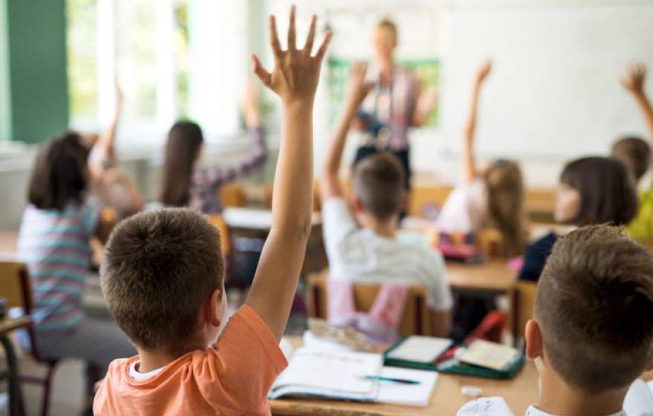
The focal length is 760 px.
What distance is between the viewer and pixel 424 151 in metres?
7.25

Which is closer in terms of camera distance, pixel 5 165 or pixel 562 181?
pixel 562 181

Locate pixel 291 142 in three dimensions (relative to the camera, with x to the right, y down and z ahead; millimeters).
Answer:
(-67, -125, 1445)

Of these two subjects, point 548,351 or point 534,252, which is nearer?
point 548,351

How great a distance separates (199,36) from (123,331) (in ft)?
23.0

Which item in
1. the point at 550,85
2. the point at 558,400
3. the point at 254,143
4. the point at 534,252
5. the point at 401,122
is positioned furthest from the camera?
the point at 550,85

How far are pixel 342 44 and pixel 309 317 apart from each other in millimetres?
5039

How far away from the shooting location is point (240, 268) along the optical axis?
4.89m

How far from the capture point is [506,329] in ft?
15.0

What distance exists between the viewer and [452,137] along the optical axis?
23.5ft

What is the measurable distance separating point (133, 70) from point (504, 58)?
3429mm

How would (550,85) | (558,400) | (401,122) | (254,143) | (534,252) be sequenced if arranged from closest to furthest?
(558,400)
(534,252)
(254,143)
(401,122)
(550,85)

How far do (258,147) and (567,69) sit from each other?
3.48m

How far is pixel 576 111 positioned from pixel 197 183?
12.2 ft

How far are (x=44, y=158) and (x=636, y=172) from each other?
3039 mm

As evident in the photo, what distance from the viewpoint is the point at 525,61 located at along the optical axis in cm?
681

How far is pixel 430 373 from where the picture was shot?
1.92 meters

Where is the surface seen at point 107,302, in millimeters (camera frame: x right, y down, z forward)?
(-395, 170, 1365)

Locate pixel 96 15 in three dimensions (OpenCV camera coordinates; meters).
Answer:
(-1.94, -1.62, 6.41)

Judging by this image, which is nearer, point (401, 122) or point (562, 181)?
point (562, 181)

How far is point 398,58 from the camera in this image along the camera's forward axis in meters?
7.18

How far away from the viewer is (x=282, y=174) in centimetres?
144

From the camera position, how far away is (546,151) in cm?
684
